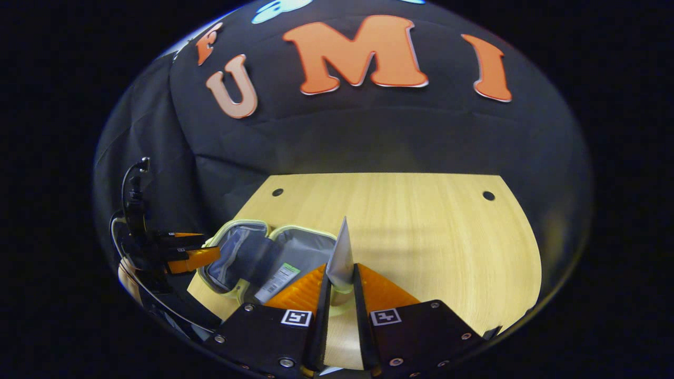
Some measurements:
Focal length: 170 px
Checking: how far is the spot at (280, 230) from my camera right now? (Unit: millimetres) 434 mm
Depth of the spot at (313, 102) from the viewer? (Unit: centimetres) 43.9 cm
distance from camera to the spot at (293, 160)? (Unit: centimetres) 66.7 cm
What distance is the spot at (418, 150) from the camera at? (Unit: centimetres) 51.9 cm
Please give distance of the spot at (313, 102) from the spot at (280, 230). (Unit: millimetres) 437 mm
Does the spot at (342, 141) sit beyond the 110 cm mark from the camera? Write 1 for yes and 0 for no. 0
